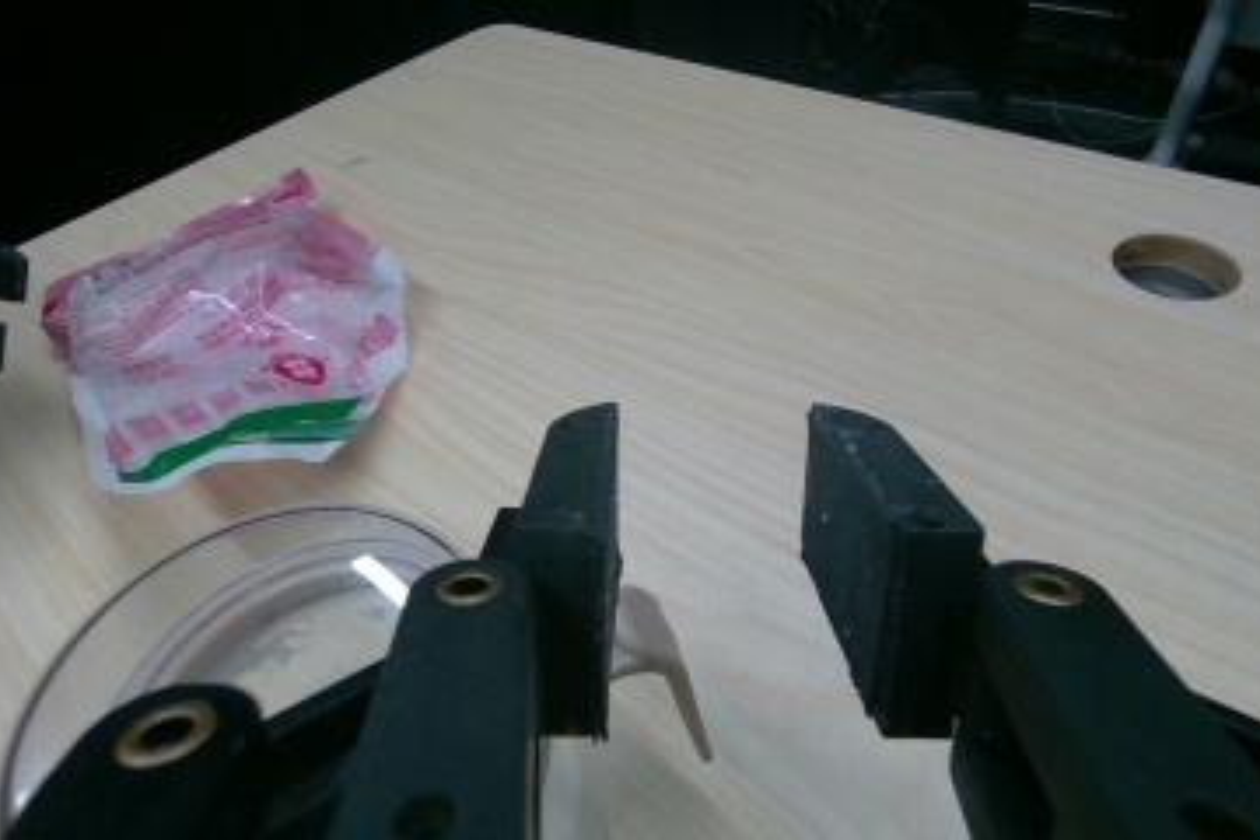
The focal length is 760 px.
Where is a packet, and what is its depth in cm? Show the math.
Location: (225, 330)
Opposite edges: (81, 420), (402, 272)
Span in the image = sqrt((402 - 81)^2 + (420 - 272)^2) = 353 px
True span ≈ 13.8 cm
Depth = focal length * true span / span in the image = 760 * 13.8 / 353 = 29.7 cm
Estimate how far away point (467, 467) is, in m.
0.295
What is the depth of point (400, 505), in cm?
28.6
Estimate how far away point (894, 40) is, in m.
1.789
